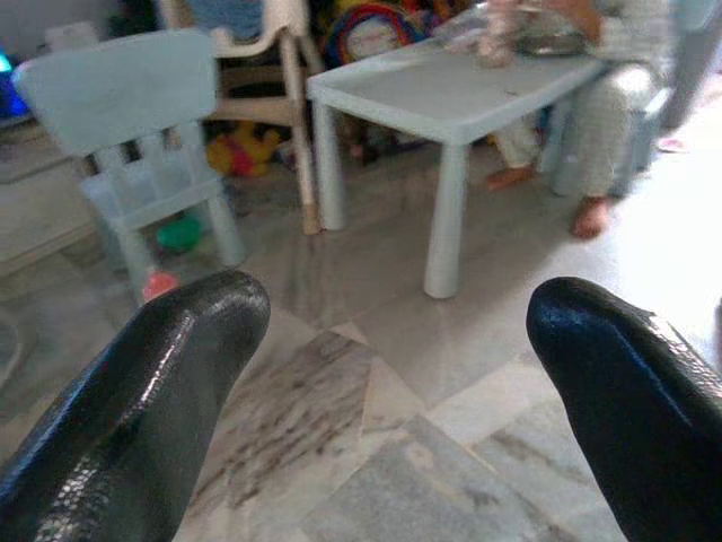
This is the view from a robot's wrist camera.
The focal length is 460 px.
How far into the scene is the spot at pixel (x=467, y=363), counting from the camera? 39.8 inches.
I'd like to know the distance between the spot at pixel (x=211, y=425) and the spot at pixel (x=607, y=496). 2.8 inches.
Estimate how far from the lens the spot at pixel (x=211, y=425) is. 3.2 inches.
